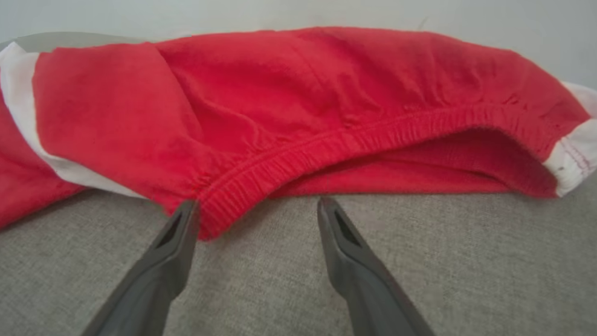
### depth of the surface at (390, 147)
15 cm

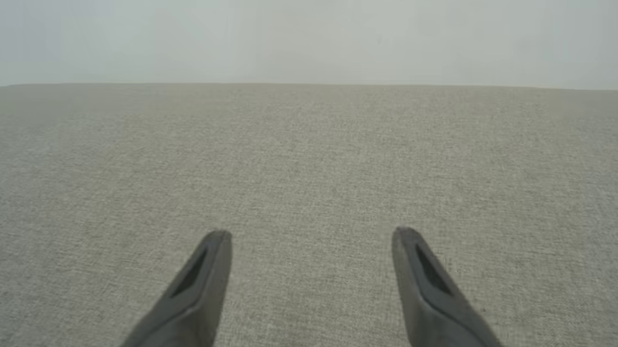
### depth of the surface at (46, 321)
20 cm

